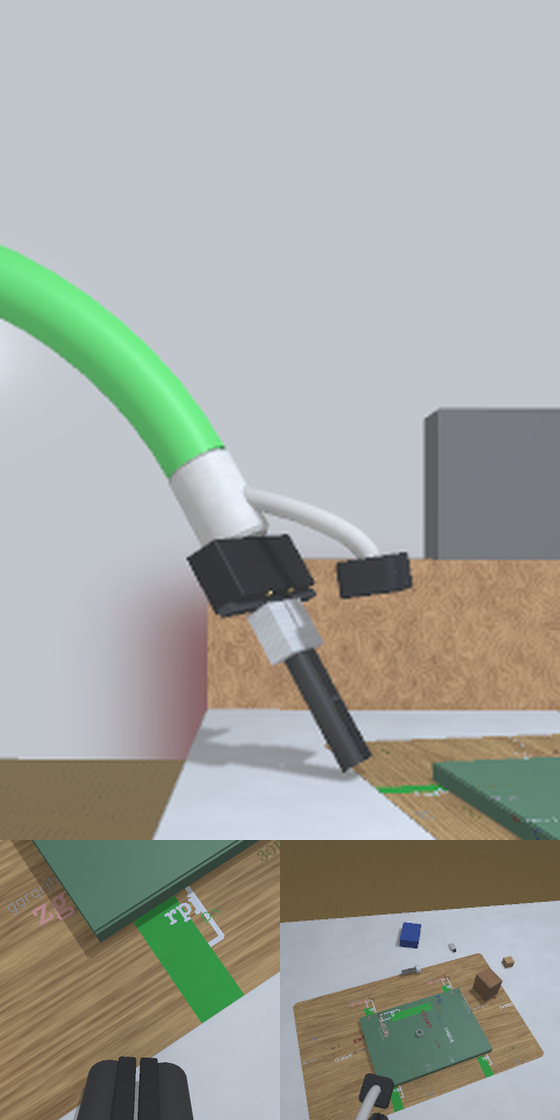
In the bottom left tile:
### What's the distance from my viewpoint to the point at (210,1083)? (Unit: m)
0.108

### what depth is the point at (207,915) at
(Unit: m)
0.116

### Report the depth value at the point at (205,1065). (Unit: m)
0.109

### please estimate depth for the point at (133,845)
(Unit: m)
0.109

### How far do you reckon the point at (133,845) is from the point at (61,1088)? (Unit: m)
0.080

### Distance of the point at (271,973) from the lens? (Unit: m)
0.113

### Find the distance between the point at (61,1088) and the camera. (Unit: m)
0.108

### How much is the distance from the point at (205,1065) to the point at (207,915)? (Unit: m)
0.050

